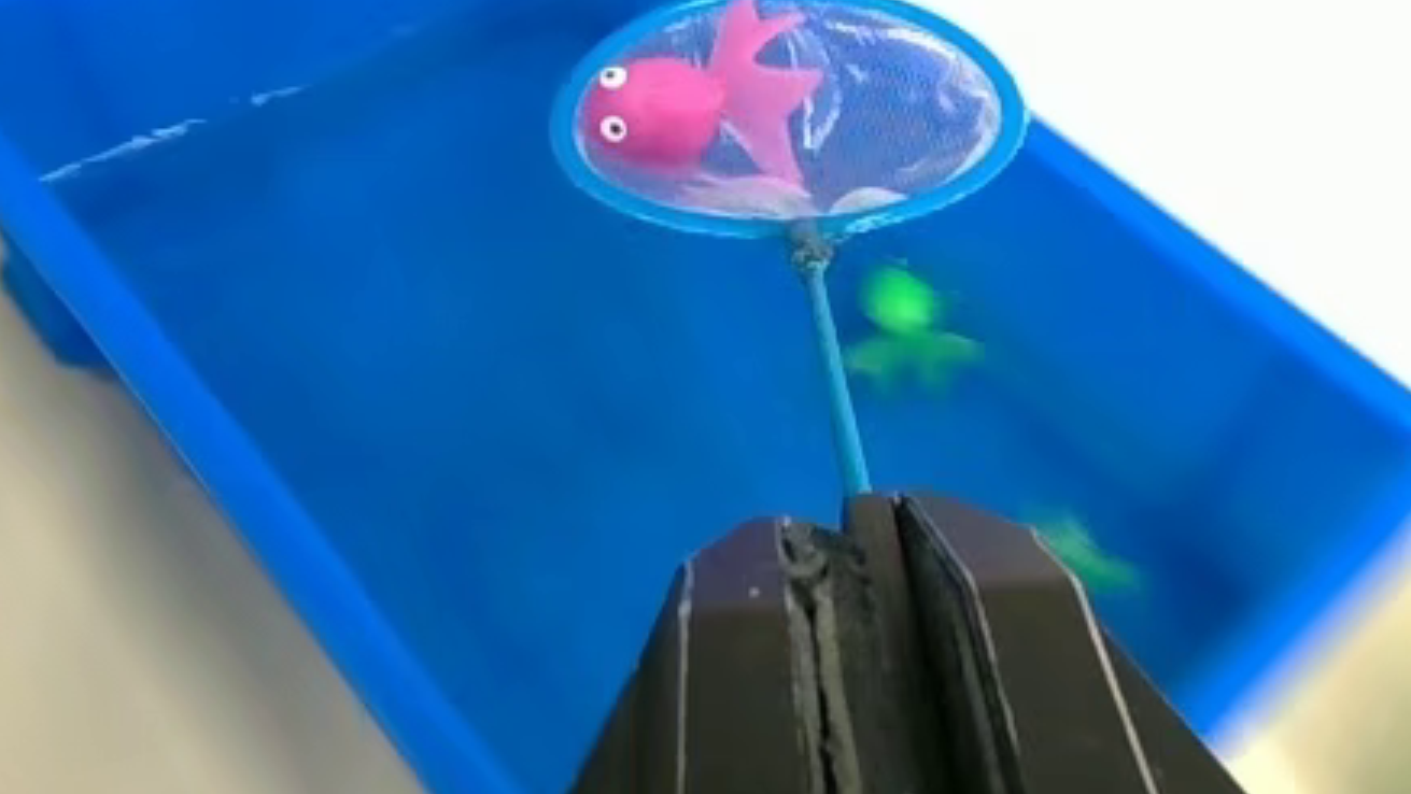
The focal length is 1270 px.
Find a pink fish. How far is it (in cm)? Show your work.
Pixel: (653, 114)
Edge pixels: (598, 74), (810, 90)
Span in the image = sqrt((810 - 598)**2 + (90 - 74)**2) = 213 px
Physical span ~ 3.6 cm
Distance from the camera = focal length * physical span / span in the image = 1270 * 3.6 / 213 = 21.5 cm
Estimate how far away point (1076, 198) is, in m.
0.27
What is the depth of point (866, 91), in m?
0.21
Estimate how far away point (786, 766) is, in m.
0.06
